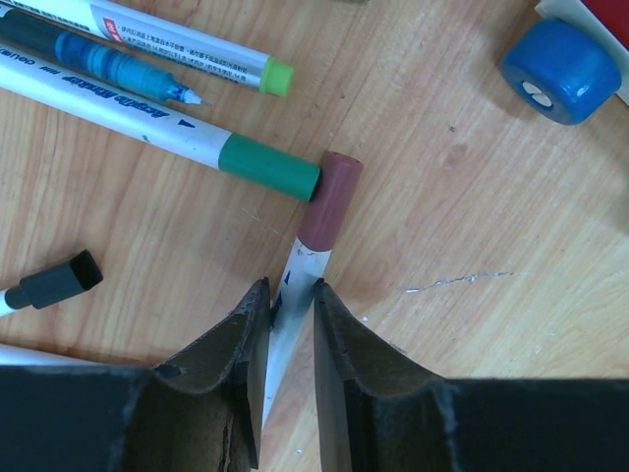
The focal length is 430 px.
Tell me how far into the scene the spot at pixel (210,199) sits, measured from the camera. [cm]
14.4 cm

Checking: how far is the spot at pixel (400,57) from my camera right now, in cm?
12.7 cm

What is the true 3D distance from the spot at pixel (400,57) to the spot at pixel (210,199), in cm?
7.5 cm

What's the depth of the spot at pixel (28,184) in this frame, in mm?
145 mm

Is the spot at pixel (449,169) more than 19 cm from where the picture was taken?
Nope

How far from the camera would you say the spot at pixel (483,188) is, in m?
0.138 m

